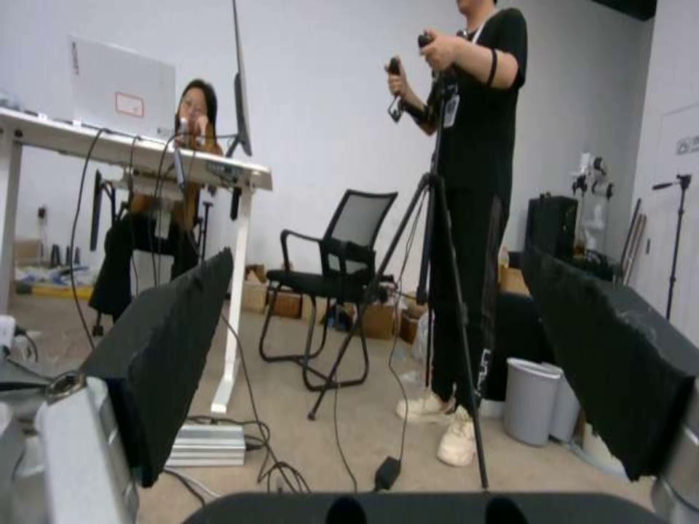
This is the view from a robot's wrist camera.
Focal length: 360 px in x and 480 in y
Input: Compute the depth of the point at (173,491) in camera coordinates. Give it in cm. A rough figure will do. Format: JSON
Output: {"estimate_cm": 94}
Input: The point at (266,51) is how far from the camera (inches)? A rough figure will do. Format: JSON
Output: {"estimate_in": 132}
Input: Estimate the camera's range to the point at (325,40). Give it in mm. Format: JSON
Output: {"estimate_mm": 3487}
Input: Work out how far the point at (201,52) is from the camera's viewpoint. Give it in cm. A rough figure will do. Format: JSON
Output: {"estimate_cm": 323}
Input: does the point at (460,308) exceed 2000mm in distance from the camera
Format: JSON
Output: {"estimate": false}
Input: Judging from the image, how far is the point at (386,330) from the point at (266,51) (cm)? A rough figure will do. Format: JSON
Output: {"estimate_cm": 228}
